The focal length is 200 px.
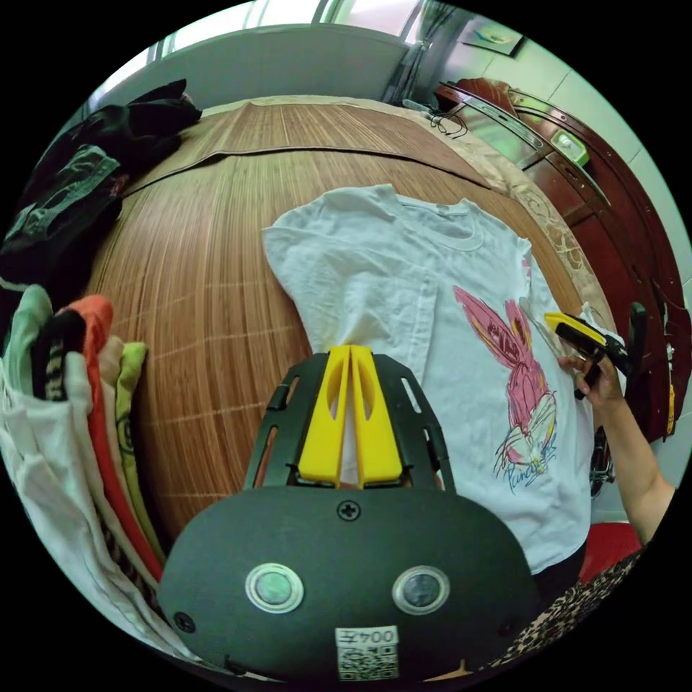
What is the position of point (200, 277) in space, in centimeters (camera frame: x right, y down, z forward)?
(-17.5, -8.8, 19.2)

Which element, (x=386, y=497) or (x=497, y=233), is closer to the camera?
(x=386, y=497)

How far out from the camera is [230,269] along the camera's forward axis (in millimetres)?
201

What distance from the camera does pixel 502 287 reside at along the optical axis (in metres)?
0.292

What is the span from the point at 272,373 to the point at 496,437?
284 millimetres

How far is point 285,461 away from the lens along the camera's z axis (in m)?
0.062

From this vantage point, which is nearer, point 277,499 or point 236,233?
point 277,499

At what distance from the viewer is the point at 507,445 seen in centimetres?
21.0

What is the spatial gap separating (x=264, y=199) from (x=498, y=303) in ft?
1.329

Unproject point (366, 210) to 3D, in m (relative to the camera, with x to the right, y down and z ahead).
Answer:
(0.027, -0.212, 0.261)

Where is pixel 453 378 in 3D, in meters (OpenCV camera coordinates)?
(0.123, 0.030, 0.220)

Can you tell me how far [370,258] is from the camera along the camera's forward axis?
0.237 m

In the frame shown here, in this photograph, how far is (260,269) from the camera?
20.8 centimetres

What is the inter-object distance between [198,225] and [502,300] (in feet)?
1.612

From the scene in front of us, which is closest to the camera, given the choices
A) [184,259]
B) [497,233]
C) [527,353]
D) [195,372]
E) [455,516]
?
[455,516]

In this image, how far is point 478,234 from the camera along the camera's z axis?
321 mm

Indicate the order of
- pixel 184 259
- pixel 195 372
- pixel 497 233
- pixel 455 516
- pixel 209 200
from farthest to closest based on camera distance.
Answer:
pixel 497 233 → pixel 209 200 → pixel 184 259 → pixel 195 372 → pixel 455 516

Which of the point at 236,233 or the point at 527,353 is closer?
the point at 236,233

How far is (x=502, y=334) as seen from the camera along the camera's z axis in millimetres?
259

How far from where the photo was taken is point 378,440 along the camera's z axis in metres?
0.071

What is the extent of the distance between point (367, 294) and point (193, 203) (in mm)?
325

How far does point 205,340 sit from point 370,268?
20.2 centimetres

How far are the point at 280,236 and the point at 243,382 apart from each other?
159mm
